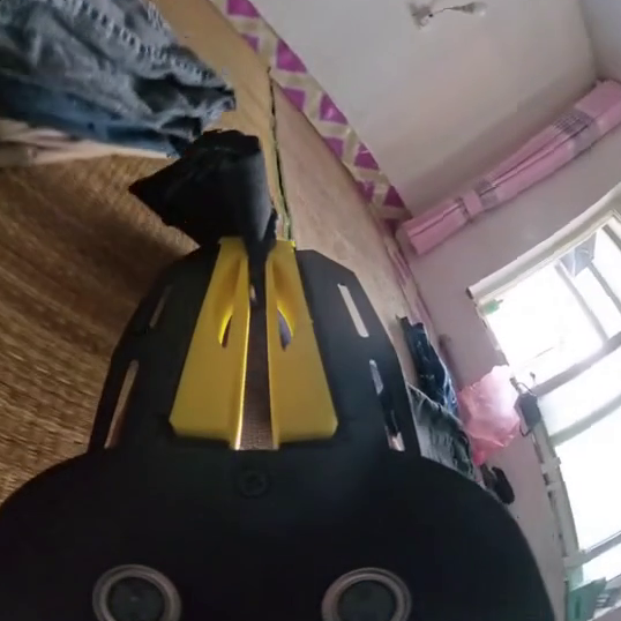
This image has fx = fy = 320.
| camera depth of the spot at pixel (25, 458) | 196 mm |
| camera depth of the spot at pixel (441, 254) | 3278 mm |
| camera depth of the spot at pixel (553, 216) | 2655 mm |
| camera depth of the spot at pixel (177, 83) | 373 mm |
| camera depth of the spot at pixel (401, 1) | 1789 mm |
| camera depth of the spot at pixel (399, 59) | 2227 mm |
